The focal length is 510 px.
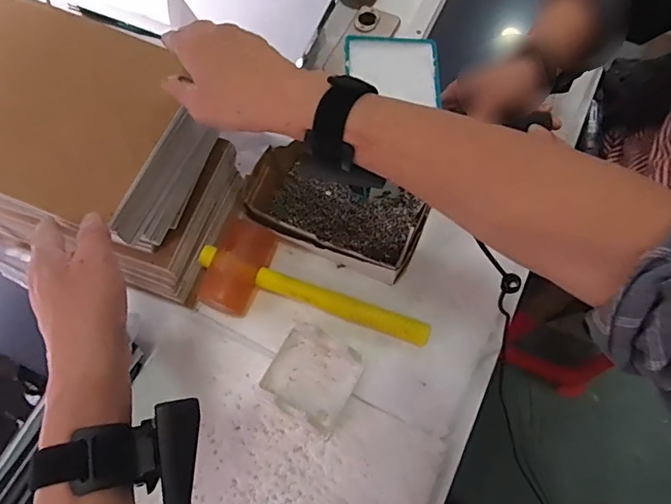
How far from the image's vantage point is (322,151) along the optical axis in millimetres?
343

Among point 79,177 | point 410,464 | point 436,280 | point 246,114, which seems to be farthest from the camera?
point 436,280

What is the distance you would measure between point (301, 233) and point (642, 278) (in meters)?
0.476

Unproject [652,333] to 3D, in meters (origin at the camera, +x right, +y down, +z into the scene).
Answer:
(0.149, 0.038, 0.238)

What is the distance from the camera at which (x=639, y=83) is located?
887 mm

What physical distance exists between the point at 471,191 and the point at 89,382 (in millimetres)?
259

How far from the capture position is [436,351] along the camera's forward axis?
681 millimetres

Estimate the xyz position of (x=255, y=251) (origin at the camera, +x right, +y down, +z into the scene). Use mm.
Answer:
(-106, 0, 670)

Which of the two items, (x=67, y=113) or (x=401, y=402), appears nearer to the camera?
(x=67, y=113)

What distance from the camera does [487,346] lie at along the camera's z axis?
2.270 ft

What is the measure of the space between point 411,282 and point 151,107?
401 millimetres

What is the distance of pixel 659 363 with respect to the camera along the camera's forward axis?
0.242 metres

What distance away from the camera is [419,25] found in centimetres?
87.6

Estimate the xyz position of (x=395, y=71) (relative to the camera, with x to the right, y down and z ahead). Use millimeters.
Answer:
(60, -179, 504)

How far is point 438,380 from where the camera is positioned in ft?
2.197

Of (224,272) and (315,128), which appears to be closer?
(315,128)

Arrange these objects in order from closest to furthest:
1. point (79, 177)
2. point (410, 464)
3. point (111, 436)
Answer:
point (111, 436), point (79, 177), point (410, 464)

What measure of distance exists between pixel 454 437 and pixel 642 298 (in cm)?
46.1

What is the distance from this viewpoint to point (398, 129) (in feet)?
1.044

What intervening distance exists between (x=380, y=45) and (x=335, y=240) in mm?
276

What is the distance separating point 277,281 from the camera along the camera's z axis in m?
0.664

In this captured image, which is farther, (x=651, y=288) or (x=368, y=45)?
(x=368, y=45)

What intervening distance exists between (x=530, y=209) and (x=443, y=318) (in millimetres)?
429
